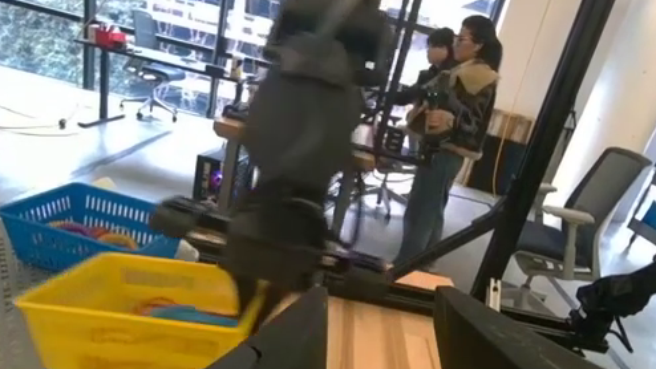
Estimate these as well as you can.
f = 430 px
- Teleop check — nudging the hand 560 mm forward, would it still be short of the blue basket seen at (49, 248)?
- no
- Tell me if the blue basket seen at (49, 248) is further right than the fingers.
- no
